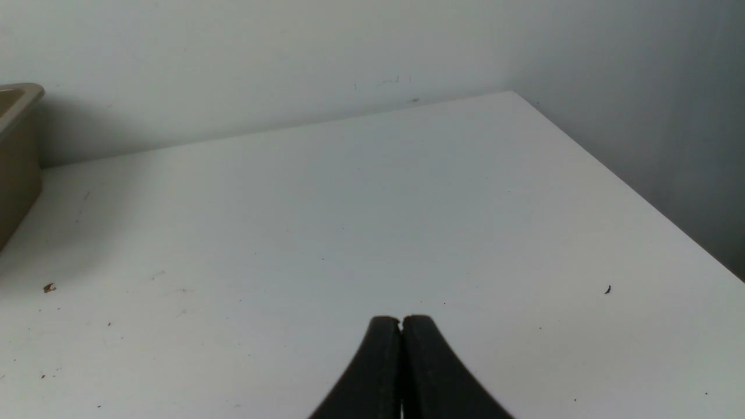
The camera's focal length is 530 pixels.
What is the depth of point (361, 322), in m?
0.33
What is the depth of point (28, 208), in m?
0.47
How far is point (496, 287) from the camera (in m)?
0.35
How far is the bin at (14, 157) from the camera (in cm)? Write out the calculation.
Physical span ≈ 12.0 cm
Edges: (22, 83), (22, 220)
Span in the image = 220 - 83 = 137 px
Distance = focal length · physical span / span in the image = 530 · 12.0 / 137 = 46.4 cm
